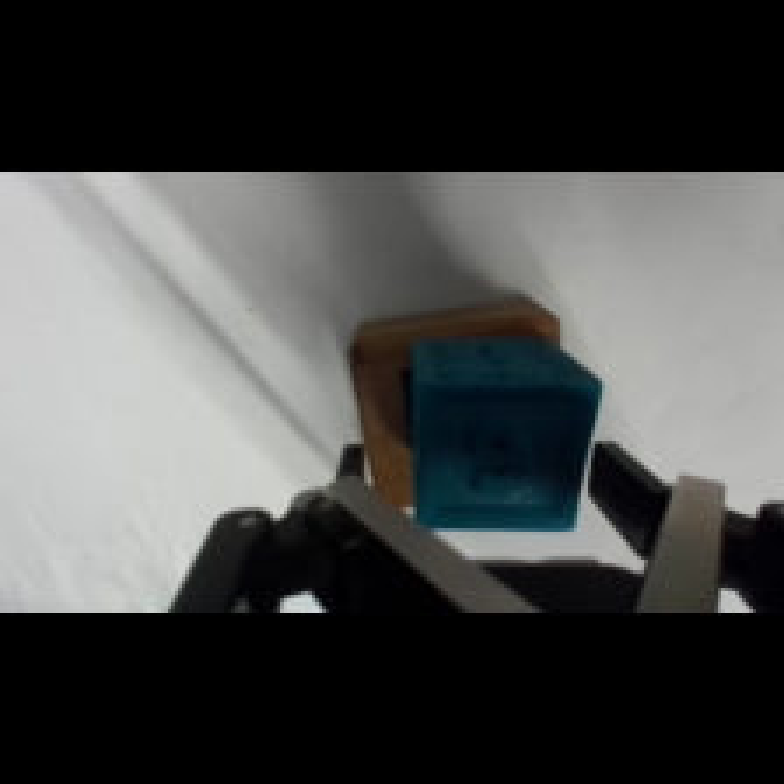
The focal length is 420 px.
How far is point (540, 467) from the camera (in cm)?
14.4
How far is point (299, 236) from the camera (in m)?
0.194
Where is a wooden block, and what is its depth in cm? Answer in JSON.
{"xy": [379, 355], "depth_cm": 17.6}
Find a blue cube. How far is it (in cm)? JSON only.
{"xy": [502, 428], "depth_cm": 13.9}
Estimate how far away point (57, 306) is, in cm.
20.9
